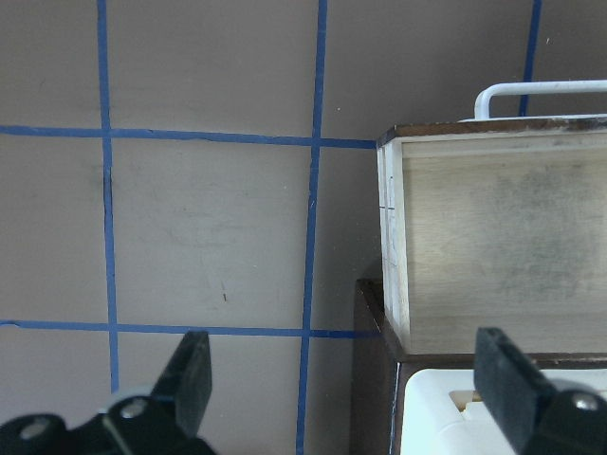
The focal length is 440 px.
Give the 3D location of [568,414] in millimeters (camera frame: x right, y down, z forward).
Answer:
(54, 39, 92)

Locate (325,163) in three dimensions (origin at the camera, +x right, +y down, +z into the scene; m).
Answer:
(0.017, -0.074, 0.519)

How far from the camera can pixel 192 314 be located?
0.55 m

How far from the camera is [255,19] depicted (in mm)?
487

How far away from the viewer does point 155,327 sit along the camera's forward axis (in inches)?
21.57

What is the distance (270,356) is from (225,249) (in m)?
0.15

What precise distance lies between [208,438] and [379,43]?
534mm

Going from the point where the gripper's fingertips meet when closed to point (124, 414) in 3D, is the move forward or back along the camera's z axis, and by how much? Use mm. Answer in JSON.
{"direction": "back", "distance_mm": 64}

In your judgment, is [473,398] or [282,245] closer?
[473,398]

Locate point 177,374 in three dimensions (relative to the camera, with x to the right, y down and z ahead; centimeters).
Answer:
(-3.5, 3.9, 11.5)

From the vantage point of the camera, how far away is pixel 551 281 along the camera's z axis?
423mm

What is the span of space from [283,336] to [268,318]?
0.03m

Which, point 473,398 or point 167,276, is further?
point 167,276

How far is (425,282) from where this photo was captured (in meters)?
0.42

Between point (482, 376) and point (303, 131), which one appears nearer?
point (482, 376)

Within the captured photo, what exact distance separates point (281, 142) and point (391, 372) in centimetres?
28.4

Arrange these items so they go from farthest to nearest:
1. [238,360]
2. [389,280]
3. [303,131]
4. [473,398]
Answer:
[238,360] → [303,131] → [389,280] → [473,398]

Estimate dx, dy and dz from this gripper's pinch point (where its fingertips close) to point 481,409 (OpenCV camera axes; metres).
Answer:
(0.100, 0.082, 0.131)

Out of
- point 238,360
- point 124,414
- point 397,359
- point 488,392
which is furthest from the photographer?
point 238,360

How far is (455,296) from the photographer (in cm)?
42.0

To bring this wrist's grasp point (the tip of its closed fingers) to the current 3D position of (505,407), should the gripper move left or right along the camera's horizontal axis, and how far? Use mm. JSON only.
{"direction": "right", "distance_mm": 41}

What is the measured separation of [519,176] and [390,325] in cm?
18.6

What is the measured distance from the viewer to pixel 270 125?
20.03 inches

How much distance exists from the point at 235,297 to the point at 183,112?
8.92 inches

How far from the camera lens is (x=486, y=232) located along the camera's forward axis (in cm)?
41.8

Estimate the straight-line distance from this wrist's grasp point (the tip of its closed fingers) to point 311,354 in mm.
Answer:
422

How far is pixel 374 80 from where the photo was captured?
0.50 meters
